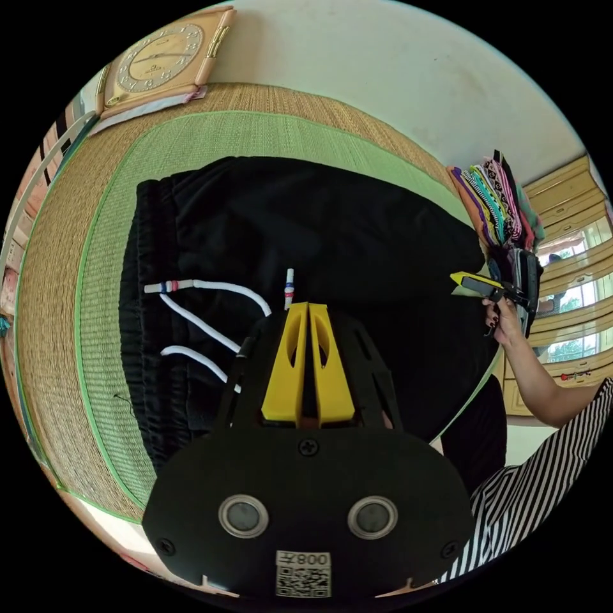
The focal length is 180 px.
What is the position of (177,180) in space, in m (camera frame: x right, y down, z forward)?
(-0.162, -0.162, 0.147)

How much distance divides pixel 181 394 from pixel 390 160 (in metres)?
0.666

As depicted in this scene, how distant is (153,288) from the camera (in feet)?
0.424

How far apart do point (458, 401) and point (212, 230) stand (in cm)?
56.3

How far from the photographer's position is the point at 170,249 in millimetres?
146

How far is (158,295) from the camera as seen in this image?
0.135 meters

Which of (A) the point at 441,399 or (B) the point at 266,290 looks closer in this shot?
(B) the point at 266,290

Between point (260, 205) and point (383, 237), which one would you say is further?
point (383, 237)

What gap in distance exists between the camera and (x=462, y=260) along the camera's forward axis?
16.30 inches

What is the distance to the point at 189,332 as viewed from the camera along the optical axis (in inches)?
5.80

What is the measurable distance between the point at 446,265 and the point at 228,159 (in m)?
0.484

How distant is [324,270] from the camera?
0.217m

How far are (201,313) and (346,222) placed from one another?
229 millimetres

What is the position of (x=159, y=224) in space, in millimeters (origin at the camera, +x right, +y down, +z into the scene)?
(-161, -95, 139)

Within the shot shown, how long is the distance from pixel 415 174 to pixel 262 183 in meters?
0.539

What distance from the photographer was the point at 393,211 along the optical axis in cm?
30.2

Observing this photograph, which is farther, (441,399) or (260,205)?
(441,399)

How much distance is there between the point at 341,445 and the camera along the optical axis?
4.7 centimetres

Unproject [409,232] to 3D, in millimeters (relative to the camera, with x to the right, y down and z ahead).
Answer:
(203, -162, 311)

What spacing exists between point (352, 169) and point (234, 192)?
10.23 inches

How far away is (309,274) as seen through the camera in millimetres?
209
